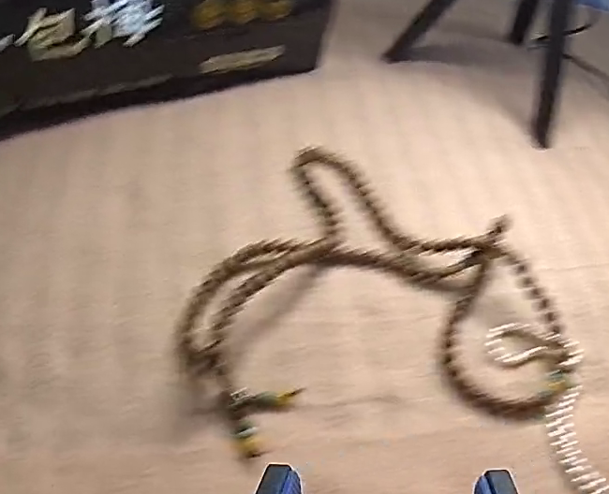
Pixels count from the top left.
real distance pixel (63, 160) to pixel (36, 450)	0.163 meters
pixel (63, 160) depth (from camera)	0.300 meters
range pixel (137, 129) to pixel (482, 190)	0.199 meters
farther from viewpoint pixel (195, 91) vs pixel (36, 450)	Pixel (195, 91)
pixel (580, 457) distance to camera	0.217 meters
estimated depth of pixel (137, 129)	0.320 meters
